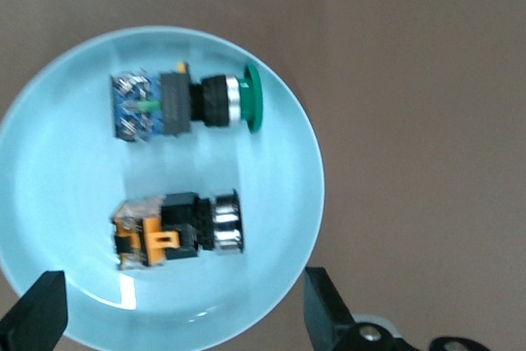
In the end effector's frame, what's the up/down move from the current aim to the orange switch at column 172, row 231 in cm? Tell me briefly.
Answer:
That's 0.5 centimeters up, gripper frame.
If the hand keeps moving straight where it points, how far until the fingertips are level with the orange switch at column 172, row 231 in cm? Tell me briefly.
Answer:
Approximately 4.1 centimeters.
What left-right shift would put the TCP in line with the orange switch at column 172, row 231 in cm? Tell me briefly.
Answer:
Maybe 1.0 centimeters to the left.
